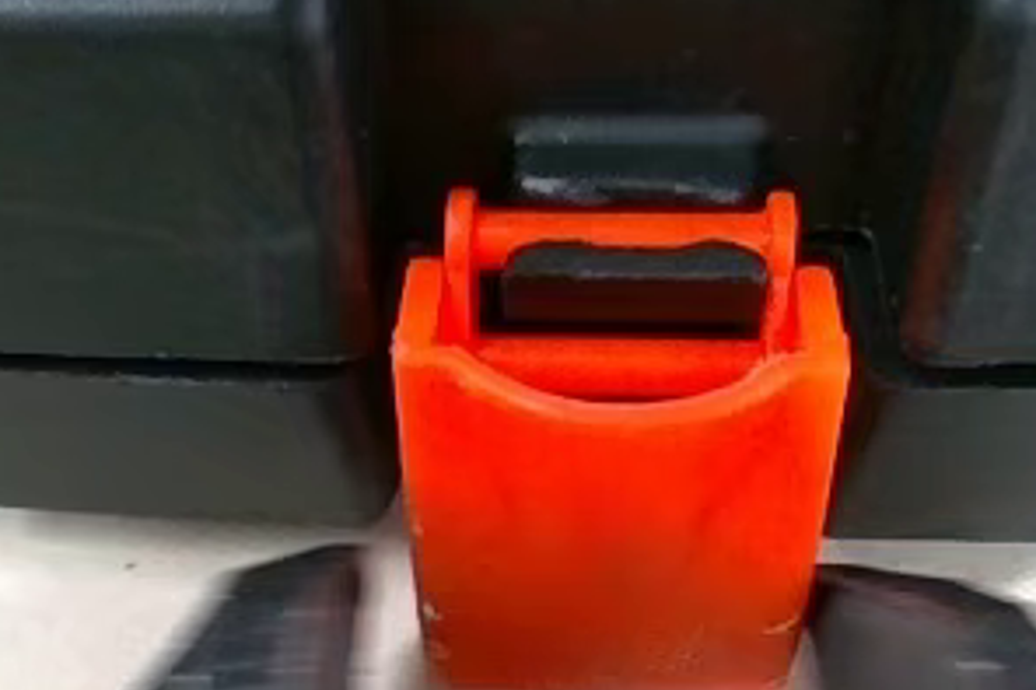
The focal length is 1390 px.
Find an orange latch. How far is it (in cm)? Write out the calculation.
Position in the image: (621, 474)
Edge pixels: (402, 439), (843, 448)
Span in pixels = √((843 - 402)² + (448 - 439)²) = 441 px
Actual span ≈ 2.6 cm
Distance = focal length × actual span / span in pixels = 1390 × 2.6 / 441 = 8.2 cm
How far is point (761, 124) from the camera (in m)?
0.084
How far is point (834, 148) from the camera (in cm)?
8.5
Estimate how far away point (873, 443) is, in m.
0.097
